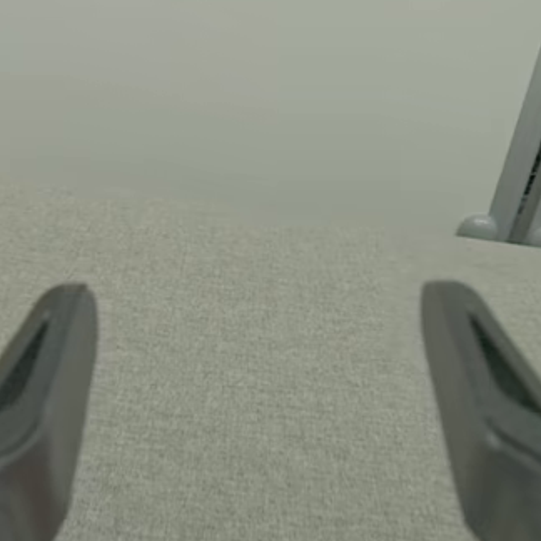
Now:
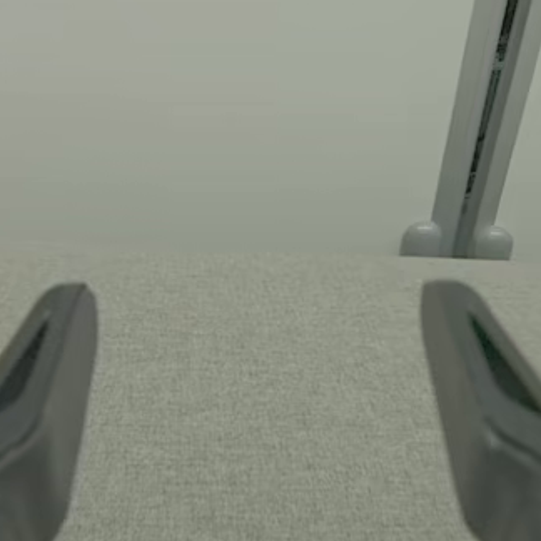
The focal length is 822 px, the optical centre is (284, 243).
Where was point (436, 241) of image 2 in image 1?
[491, 234]
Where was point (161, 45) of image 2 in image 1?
[245, 20]
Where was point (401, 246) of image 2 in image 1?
[457, 234]
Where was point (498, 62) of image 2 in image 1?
out of view
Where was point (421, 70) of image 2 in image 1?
[495, 66]
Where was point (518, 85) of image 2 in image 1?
out of view
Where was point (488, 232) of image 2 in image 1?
out of view
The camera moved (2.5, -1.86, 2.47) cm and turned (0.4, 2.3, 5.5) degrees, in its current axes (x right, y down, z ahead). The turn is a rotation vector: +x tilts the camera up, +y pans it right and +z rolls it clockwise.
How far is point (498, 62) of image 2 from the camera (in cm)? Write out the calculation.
Match in image 1: out of view, so can't triangulate
Estimated depth ≈ 78.1 cm
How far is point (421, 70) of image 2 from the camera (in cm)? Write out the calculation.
Match in image 1: (495, 66)
Lens distortion: small
With the camera's turn undone = (495, 66) rotated by (-0.4, -2.3, -5.5) degrees = (443, 56)
Disparity in x = 443 − 421 = 22 px
Pixels from centre = 443 − 284 = 159 px
Depth = (focal length × move right − pixels from centre × move ahead) / disparity = (822 × 2.5 − 159 × 2.47) / 22 = (2055 − 392.73) / 22 = 1662.27 / 22 = 75.6 cm
